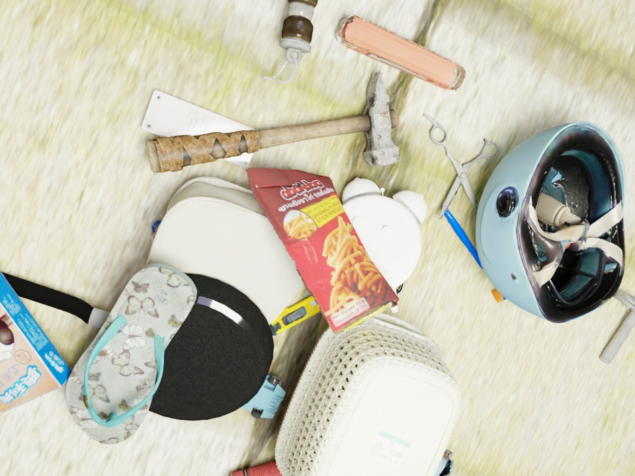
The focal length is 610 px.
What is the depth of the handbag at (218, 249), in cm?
76.2
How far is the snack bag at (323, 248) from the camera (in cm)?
71.0
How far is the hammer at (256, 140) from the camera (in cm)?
76.1
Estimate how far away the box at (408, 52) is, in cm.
80.1
